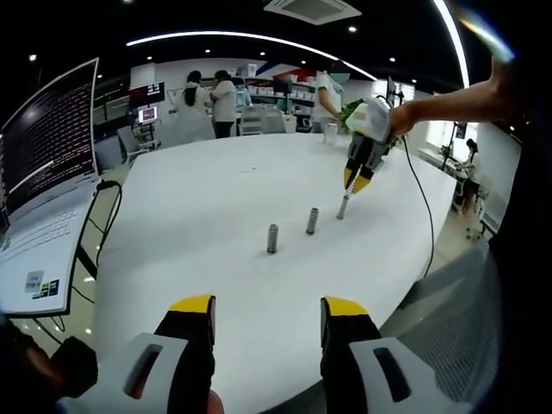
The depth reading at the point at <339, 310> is 9 cm.
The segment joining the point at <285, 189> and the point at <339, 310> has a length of 45 cm.
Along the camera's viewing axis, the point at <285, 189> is 52 cm out.
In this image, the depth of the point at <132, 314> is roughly 18 cm.
